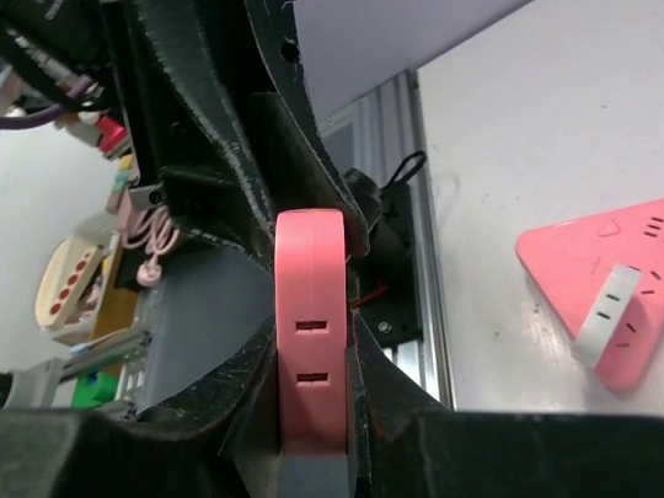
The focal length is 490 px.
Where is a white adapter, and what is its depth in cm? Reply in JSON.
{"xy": [606, 309], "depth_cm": 29.6}
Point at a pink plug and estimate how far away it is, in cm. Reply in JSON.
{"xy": [310, 325], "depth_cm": 11.6}
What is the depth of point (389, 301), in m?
0.51
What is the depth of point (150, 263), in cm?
79.4
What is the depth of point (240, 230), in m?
0.17
